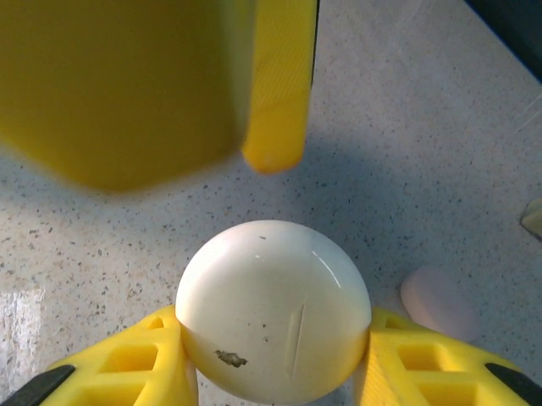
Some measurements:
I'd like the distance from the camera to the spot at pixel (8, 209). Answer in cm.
22.9 centimeters.
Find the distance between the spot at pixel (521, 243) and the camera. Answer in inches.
12.4 inches.
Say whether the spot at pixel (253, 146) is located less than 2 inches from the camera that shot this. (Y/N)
N.
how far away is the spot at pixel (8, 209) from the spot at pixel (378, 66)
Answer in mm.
412 millimeters.
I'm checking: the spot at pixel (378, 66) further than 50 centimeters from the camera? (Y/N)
N.
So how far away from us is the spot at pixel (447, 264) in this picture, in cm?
28.5 centimeters.
